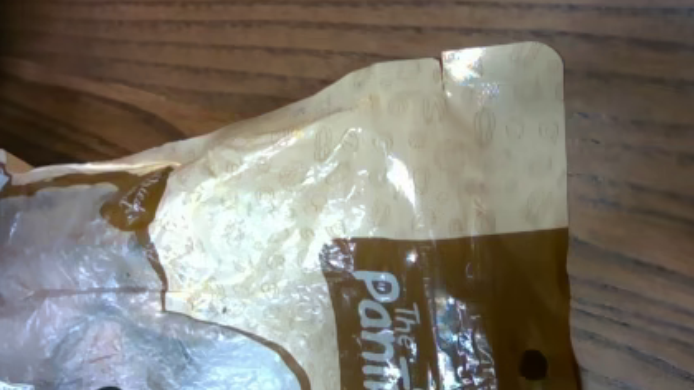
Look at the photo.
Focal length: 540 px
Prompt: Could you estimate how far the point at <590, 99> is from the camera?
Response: ~11.8 cm.

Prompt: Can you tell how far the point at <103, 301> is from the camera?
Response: ~16.9 cm.

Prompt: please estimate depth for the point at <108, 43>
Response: ~19.1 cm.

